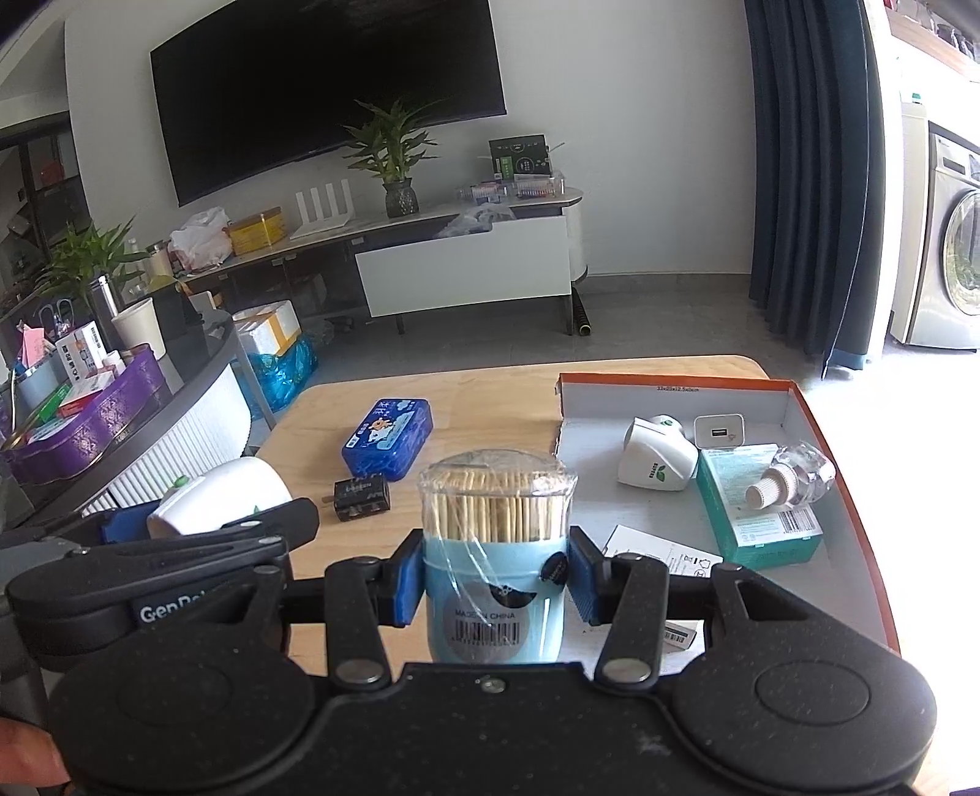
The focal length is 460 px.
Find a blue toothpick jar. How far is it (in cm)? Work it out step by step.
Location: (497, 539)
Endpoints: (424, 556), (566, 556)
Span in pixels = 566 - 424 = 142 px
Real span: about 3.7 cm
Distance = focal length * real span / span in pixels = 460 * 3.7 / 142 = 12.0 cm
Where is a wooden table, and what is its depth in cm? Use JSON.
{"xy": [490, 392], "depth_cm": 49.5}
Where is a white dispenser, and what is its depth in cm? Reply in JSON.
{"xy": [659, 463], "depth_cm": 31.5}
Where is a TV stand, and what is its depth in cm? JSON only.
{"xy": [466, 264], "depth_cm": 118.3}
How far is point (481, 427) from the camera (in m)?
0.45
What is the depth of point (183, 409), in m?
0.52
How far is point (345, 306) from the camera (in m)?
1.45
